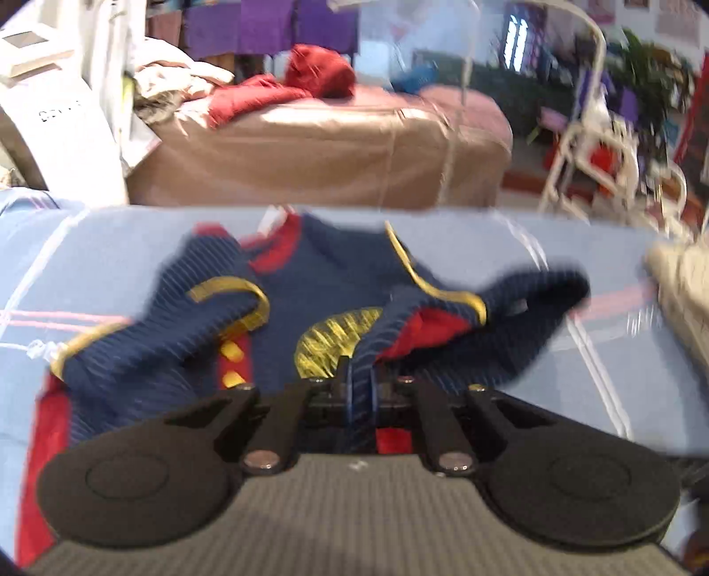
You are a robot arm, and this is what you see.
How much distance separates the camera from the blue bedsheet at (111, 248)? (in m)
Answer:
about 0.294 meters
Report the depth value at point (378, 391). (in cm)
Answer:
about 10.0 centimeters
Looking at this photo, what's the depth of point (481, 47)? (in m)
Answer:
about 2.690 meters
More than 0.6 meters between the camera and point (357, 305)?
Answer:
nope
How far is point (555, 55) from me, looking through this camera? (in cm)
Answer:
about 252.1 centimeters
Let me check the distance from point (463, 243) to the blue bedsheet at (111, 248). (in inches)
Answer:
about 15.9 inches
